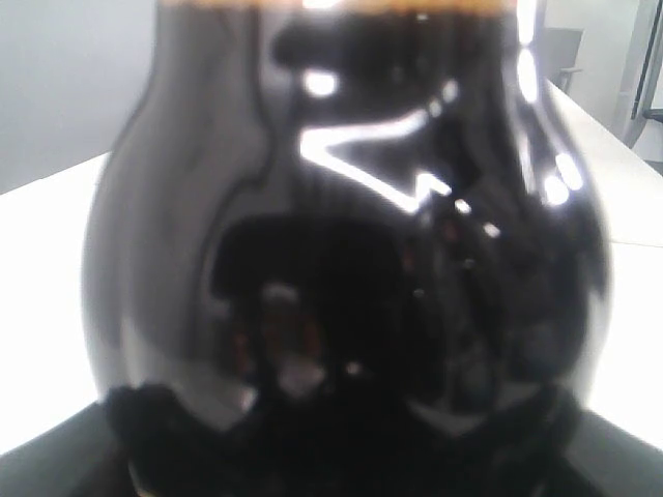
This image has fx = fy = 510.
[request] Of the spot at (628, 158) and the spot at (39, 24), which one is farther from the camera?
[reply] The spot at (39, 24)
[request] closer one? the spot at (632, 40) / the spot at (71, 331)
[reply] The spot at (71, 331)
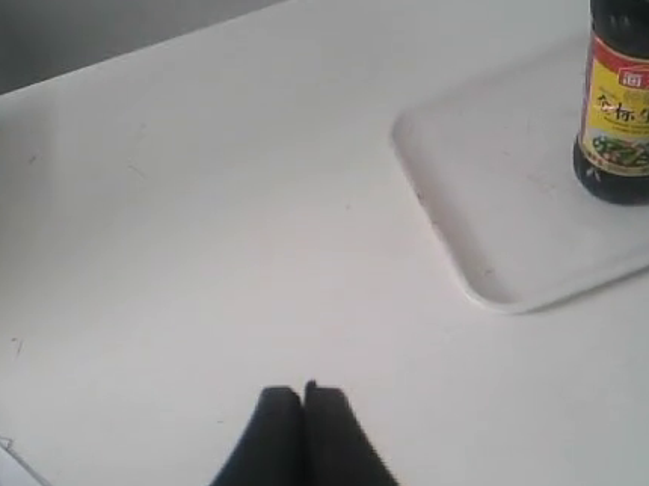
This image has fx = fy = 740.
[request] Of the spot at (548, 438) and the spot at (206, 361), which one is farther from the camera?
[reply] The spot at (206, 361)
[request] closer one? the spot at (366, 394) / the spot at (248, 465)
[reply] The spot at (248, 465)
